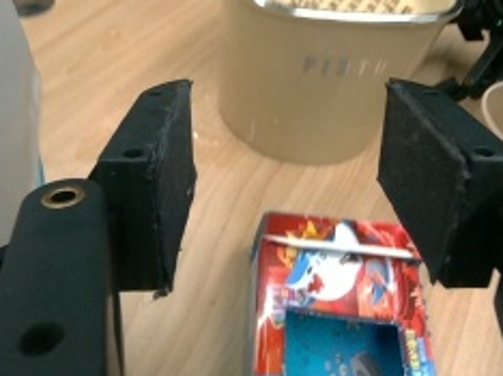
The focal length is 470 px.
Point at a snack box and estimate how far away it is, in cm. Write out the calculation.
Position in the image: (338, 312)
Edges: (250, 300), (422, 300)
Span in pixels = 422 - 250 = 172 px
True span ≈ 9.3 cm
Depth = focal length × true span / span in pixels = 470 × 9.3 / 172 = 25.4 cm
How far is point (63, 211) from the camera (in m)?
0.070
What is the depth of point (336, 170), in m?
0.344
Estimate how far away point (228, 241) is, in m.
0.295
